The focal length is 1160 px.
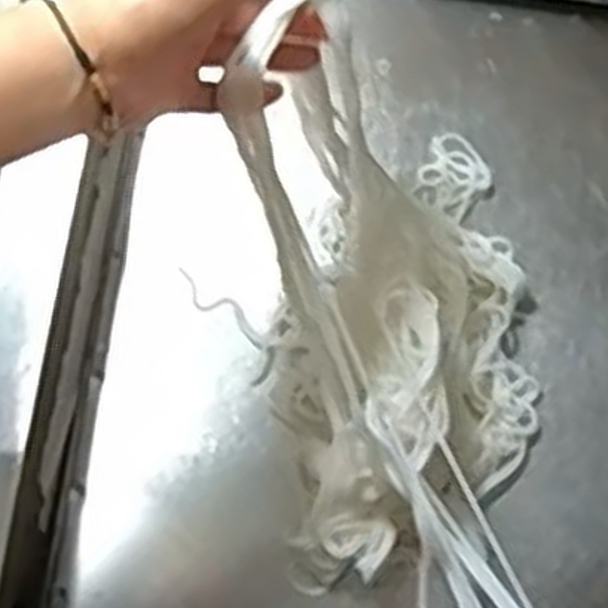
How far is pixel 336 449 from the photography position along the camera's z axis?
22.98 inches

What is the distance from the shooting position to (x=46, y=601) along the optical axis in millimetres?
646

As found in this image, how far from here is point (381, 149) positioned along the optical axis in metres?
0.688

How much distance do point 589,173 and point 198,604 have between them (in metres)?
0.332

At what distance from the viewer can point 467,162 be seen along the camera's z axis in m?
0.682

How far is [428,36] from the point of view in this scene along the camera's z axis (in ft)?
2.308

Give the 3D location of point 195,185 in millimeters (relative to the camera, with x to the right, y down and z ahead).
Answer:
(-88, -97, 938)

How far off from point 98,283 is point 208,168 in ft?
0.952

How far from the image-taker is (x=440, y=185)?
68.0 centimetres

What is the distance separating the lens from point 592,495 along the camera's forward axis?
2.144ft

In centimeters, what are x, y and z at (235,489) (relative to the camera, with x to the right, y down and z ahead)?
(-3.7, 10.0, 65.5)

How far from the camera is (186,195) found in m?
0.937

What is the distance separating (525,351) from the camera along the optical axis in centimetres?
66.4

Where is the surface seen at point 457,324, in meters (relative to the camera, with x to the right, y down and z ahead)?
(0.083, 0.010, 0.631)
